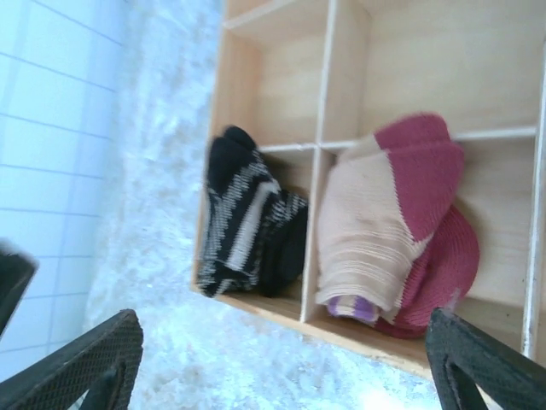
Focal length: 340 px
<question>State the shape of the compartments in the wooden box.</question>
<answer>The compartments are rectangular.</answer>
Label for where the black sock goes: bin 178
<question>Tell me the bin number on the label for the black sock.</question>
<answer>The label gives bin 178.</answer>
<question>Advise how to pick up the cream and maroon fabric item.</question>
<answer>Pinch a fold of the soft fabric gently between the fingers and lift it straight up, clear of the dividers.</answer>
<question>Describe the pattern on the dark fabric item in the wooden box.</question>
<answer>It is black with white or light grey patterned bands and speckles.</answer>
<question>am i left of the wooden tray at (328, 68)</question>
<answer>Yep</answer>
